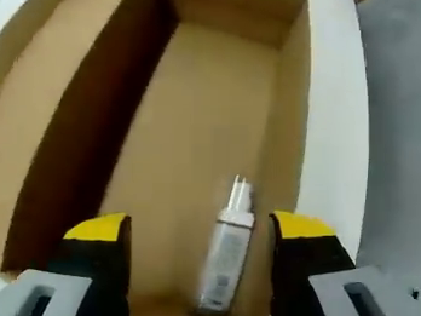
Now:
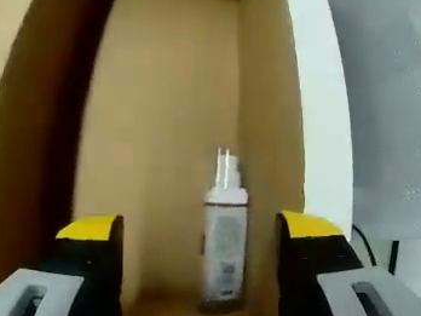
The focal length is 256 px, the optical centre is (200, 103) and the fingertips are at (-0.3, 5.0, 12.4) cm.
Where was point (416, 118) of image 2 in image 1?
out of view
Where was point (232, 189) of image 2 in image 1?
[242, 212]
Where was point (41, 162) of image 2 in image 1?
[84, 161]
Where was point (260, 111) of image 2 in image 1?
[276, 148]
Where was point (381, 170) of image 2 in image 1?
[397, 221]
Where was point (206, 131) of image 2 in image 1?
[229, 160]
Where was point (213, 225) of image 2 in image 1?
[219, 241]
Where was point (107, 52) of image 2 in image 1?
[158, 80]
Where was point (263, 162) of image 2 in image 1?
[270, 192]
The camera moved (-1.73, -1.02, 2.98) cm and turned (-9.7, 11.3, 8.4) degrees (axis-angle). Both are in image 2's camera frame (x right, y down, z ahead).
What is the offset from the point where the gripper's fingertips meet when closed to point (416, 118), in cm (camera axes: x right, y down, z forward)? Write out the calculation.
In image 1: out of view, so can't triangulate
Depth by eye ≈ 20.4 cm
Right of the camera ≈ 23.6 cm
Down from the camera ≈ 1.6 cm
Offset = (right, down, depth) - fingertips = (23.6, 1.6, 20.4) - (-0.3, 5.0, 12.4) = (23.9, -3.4, 8.0) cm
Between the fingers? no
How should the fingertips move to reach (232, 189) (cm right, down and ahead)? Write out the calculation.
In image 1: (242, 212)
Lens distortion: too large to triangulate
Depth by eye ≈ 16.4 cm
Right of the camera ≈ 2.2 cm
Down from the camera ≈ 5.8 cm
Offset = (right, down, depth) - fingertips = (2.2, 5.8, 16.4) - (-0.3, 5.0, 12.4) = (2.5, 0.8, 4.0) cm
Between the fingers? no
